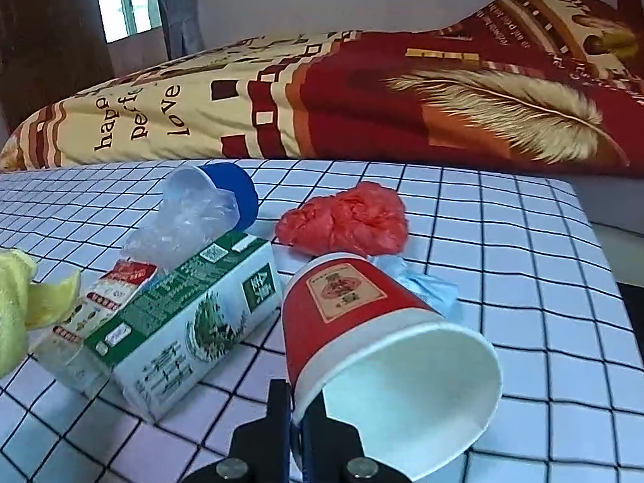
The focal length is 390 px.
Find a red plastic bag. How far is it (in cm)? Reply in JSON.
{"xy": [361, 219], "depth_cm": 27.6}
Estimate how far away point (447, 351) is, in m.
0.133
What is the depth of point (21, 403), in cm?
23.1
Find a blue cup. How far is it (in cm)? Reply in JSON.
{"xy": [227, 176], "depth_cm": 32.0}
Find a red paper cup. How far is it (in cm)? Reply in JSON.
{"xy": [413, 379], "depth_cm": 14.6}
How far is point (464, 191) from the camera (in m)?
0.380
